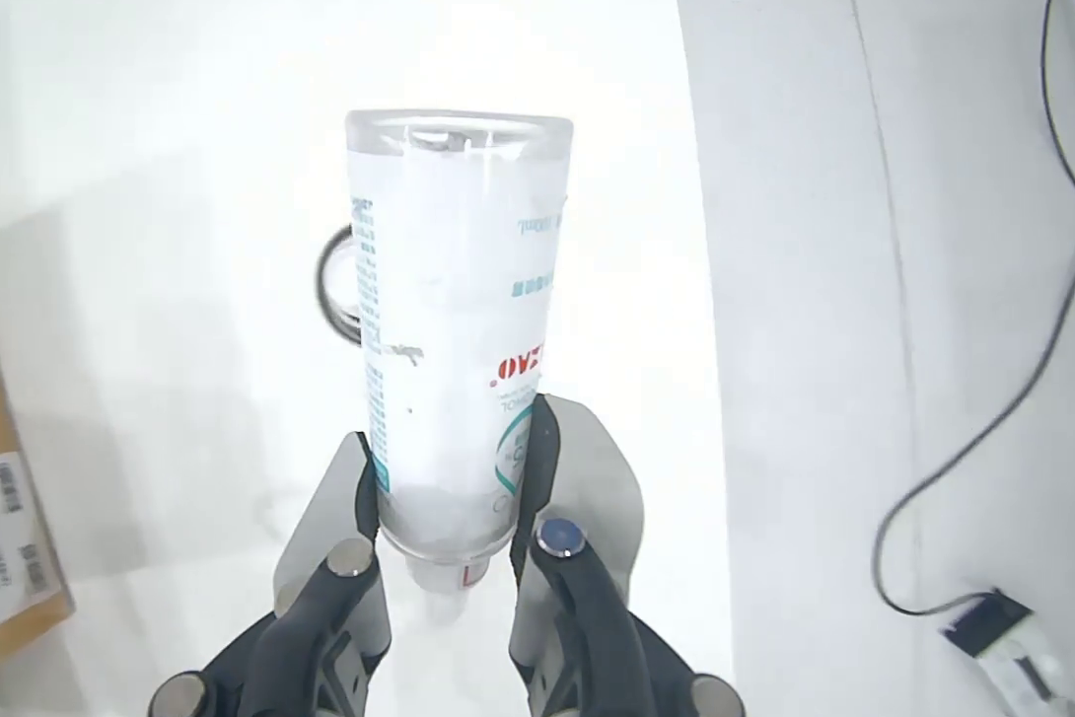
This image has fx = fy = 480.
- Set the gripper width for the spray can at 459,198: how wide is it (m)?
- About 0.034 m.
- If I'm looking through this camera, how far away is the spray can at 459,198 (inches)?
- About 2.8 in.
